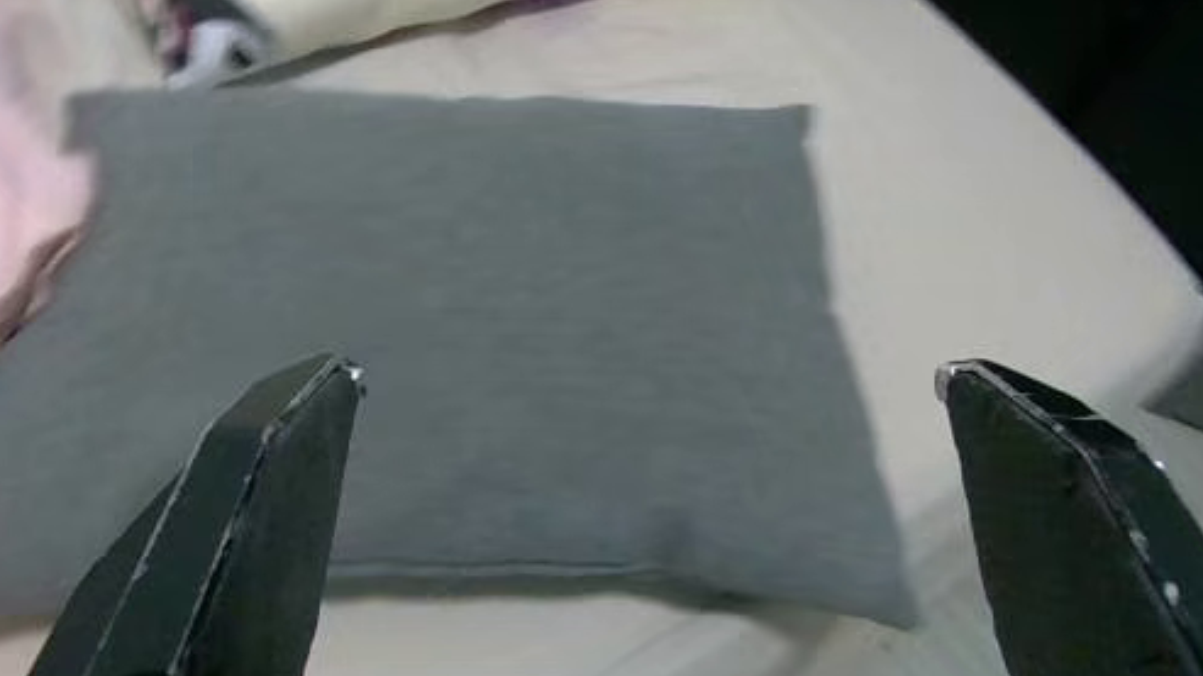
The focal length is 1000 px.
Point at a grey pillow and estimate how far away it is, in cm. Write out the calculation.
Pixel: (574, 289)
Endpoints: (383, 99), (389, 577)
Apparent span = √((389 − 383)² + (577 − 99)²) = 478 px
Actual span ≈ 22.5 cm
Distance from the camera = focal length × actual span ÷ apparent span = 1000 × 22.5 ÷ 478 = 47.1 cm
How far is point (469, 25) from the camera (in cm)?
71.3
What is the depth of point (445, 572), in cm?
40.4
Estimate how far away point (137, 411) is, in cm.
38.3
